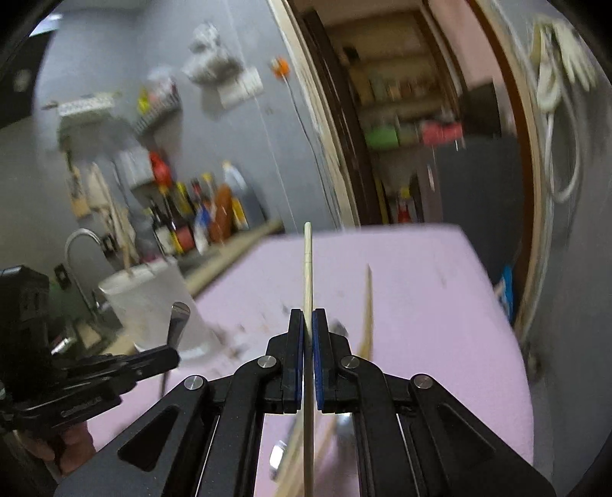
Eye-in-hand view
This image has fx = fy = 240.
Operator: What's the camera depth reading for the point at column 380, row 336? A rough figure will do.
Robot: 9in or so.
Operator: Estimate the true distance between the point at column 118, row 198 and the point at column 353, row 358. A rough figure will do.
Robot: The distance is about 41in.
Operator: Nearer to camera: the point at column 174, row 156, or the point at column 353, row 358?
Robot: I'd say the point at column 353, row 358.
